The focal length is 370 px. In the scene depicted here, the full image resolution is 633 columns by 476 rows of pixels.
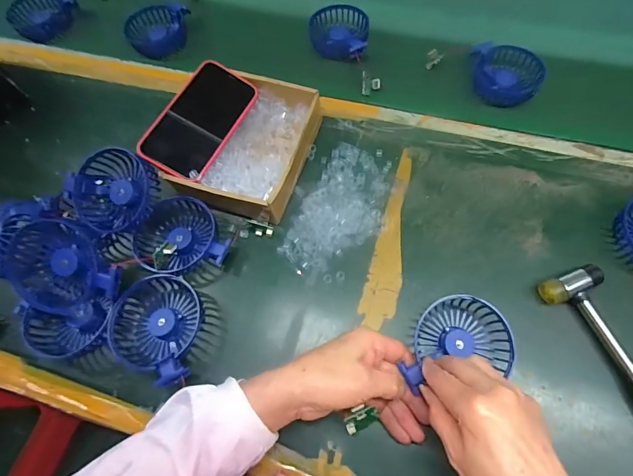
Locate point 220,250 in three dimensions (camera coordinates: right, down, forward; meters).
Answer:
(-0.104, 0.012, 0.409)

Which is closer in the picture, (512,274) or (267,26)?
(512,274)

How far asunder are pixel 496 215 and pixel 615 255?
12.7cm

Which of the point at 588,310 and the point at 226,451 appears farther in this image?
the point at 588,310

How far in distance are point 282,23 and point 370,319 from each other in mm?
416

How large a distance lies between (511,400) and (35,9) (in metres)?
0.835

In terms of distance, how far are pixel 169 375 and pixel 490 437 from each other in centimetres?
27.7

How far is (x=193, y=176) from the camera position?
0.419 m

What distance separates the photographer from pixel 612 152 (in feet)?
1.394

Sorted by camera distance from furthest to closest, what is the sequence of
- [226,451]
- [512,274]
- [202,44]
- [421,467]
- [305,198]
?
[202,44] → [305,198] → [512,274] → [421,467] → [226,451]

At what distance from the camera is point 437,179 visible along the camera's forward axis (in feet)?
1.440

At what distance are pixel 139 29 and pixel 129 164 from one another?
29.0 cm

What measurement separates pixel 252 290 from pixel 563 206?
0.369 metres

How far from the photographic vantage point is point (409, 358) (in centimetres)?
35.0

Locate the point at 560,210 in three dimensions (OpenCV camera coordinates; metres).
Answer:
(0.281, -0.032, 0.408)

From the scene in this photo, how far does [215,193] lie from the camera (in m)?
0.411

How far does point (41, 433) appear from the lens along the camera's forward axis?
0.949 meters

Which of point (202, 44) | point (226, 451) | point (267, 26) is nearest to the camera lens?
point (226, 451)

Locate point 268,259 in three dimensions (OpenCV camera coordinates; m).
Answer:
(-0.054, 0.024, 0.426)

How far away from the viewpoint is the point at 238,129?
1.524ft

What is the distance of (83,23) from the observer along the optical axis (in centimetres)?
60.0

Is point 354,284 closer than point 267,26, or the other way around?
point 354,284

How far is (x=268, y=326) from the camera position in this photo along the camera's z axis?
40.2 centimetres
